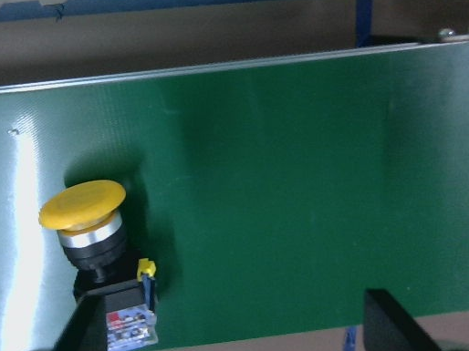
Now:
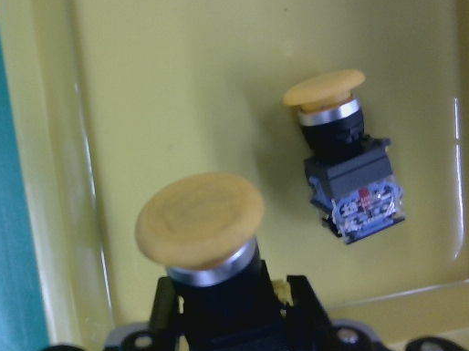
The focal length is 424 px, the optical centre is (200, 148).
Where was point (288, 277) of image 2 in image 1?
on the gripper
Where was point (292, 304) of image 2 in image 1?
on the gripper
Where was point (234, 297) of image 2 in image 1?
out of view
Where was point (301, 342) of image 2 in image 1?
on the gripper
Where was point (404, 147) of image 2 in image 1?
out of view
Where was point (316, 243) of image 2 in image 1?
out of view
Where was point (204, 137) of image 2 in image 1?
out of view
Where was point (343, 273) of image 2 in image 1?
out of view
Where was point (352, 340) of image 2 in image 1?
on the gripper
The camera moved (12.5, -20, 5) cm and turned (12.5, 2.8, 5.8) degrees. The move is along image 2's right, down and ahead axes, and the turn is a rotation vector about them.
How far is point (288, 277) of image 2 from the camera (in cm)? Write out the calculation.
In image 1: it moves with the camera, so can't triangulate
Depth by eye ≈ 15.5 cm
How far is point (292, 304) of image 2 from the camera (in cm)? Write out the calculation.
In image 1: it moves with the camera, so can't triangulate
Depth by eye ≈ 14.0 cm
